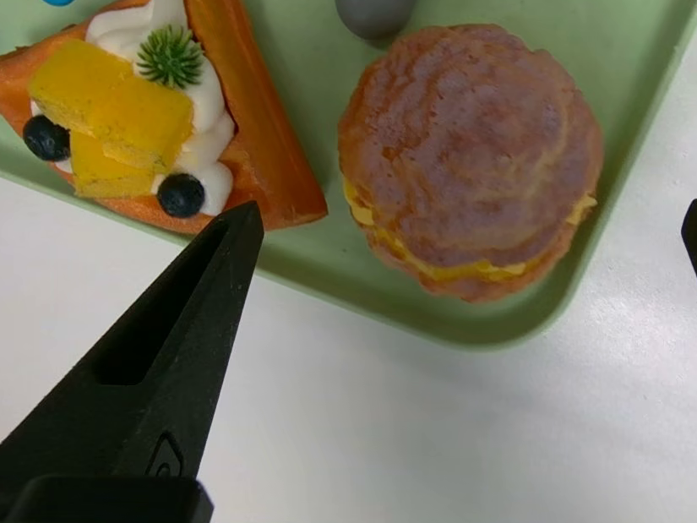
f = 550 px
Grasp planning: width of the bun at [469, 158]? 3 inches.
Need depth of the bun at [469, 158] from the camera. 5 inches.
